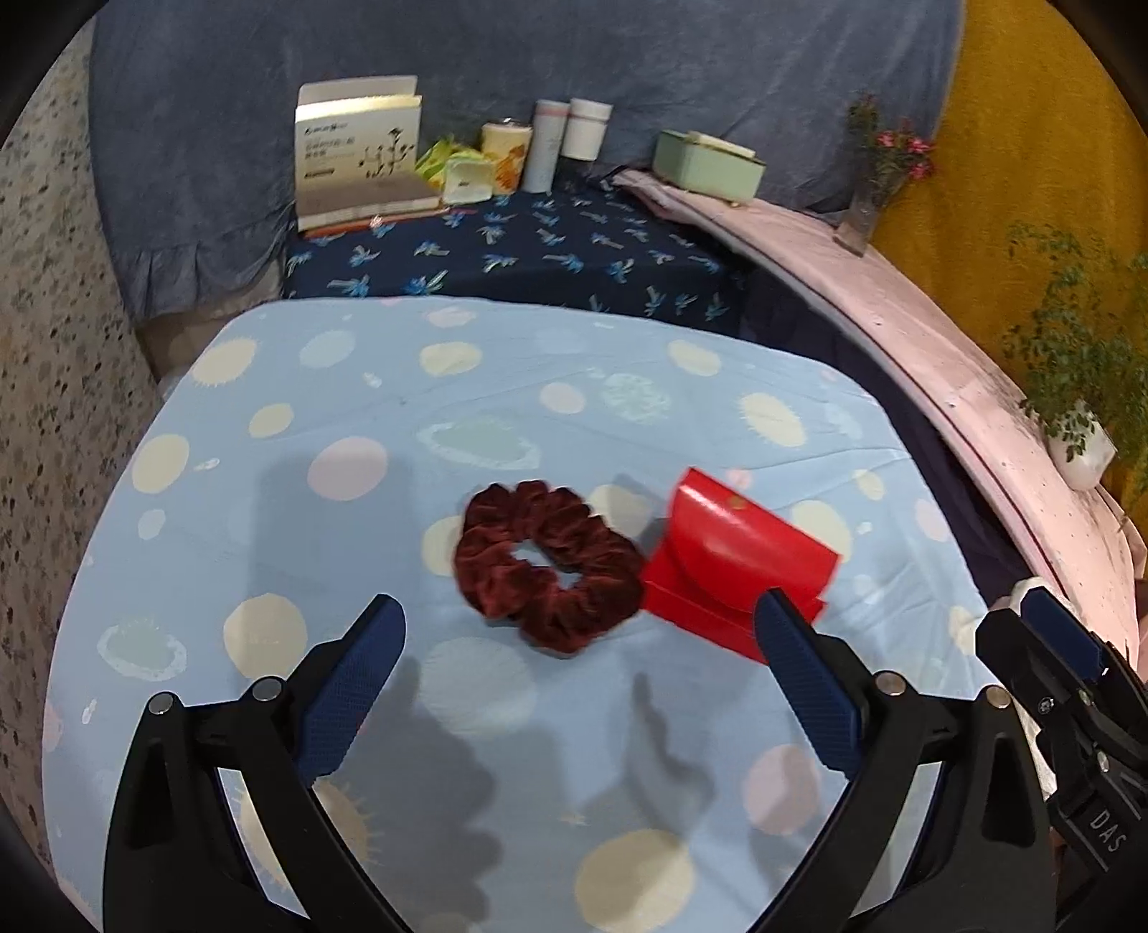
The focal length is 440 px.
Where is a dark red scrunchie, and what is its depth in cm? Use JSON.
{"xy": [500, 584], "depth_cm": 17.1}
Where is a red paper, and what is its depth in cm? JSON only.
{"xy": [723, 552], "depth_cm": 18.6}
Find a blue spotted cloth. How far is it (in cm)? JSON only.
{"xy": [592, 250], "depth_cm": 56.1}
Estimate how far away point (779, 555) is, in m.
0.18
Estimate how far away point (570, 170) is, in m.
0.75
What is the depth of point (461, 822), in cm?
12.6
